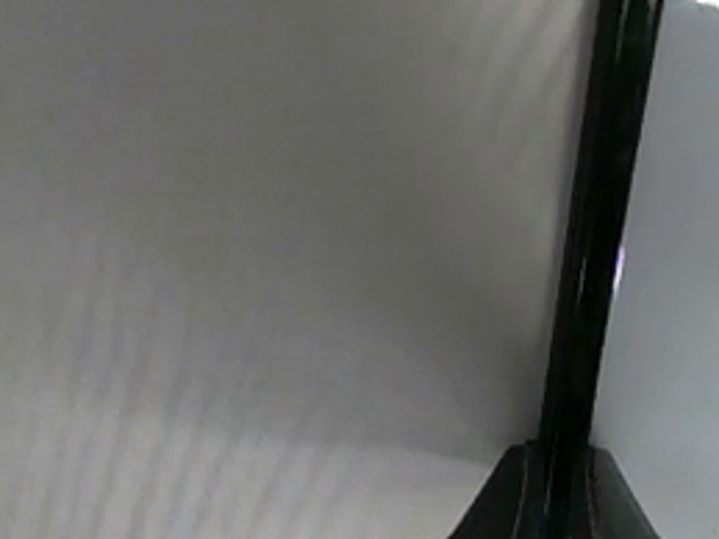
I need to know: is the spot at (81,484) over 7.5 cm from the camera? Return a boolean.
True
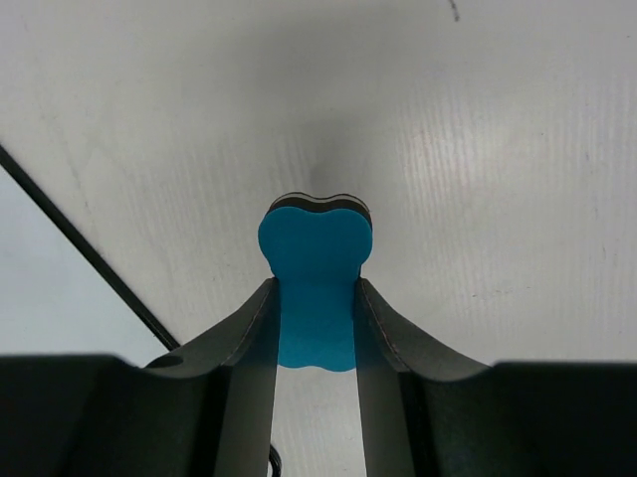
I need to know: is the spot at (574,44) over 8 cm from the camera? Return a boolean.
True
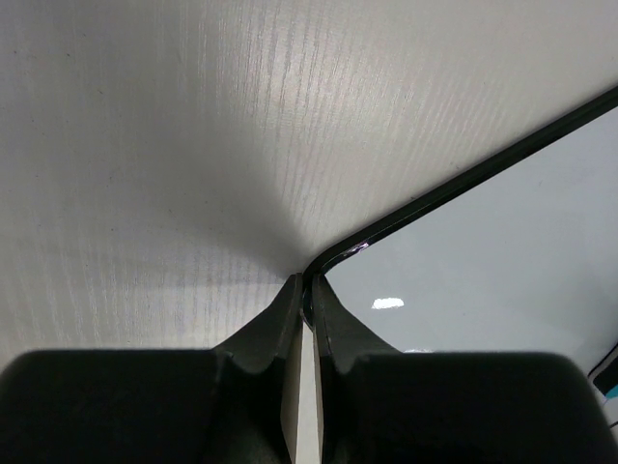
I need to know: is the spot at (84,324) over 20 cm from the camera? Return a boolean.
False
